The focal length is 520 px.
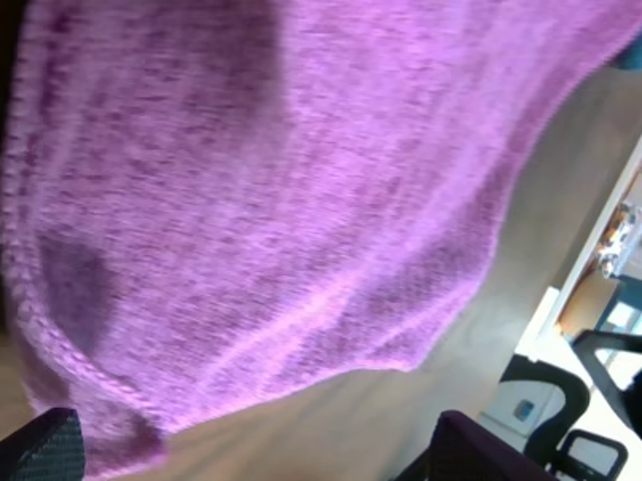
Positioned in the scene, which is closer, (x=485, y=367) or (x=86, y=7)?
(x=86, y=7)

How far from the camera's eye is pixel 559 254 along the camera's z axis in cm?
83.9

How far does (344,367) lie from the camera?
23.4 centimetres

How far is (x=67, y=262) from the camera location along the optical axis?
0.335 feet

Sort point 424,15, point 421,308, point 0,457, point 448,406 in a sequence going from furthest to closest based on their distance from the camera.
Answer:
point 448,406, point 421,308, point 424,15, point 0,457

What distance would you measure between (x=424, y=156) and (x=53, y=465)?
190 millimetres

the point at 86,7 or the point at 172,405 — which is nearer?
the point at 86,7

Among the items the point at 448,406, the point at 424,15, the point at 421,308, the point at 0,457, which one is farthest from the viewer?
the point at 448,406

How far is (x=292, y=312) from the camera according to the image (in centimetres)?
18.4

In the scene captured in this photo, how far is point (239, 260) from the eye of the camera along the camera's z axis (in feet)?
0.494

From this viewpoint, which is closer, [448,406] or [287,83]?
[287,83]

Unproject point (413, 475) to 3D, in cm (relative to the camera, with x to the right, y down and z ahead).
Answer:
(10.1, 26.2, 58.7)

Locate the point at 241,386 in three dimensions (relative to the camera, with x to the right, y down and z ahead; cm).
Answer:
(-2.9, 5.2, 18.1)

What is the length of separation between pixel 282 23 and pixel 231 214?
50 millimetres

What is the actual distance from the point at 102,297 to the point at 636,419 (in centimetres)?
35.2

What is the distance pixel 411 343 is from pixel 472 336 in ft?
0.881

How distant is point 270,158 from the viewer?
0.472ft

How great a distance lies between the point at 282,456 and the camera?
257mm

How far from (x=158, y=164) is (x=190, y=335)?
0.053 metres

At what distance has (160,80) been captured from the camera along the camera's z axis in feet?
0.344

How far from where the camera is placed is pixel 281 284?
0.564 ft

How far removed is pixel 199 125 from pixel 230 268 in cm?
4.5

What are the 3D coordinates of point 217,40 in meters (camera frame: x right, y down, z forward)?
(-0.023, -0.044, 0.113)
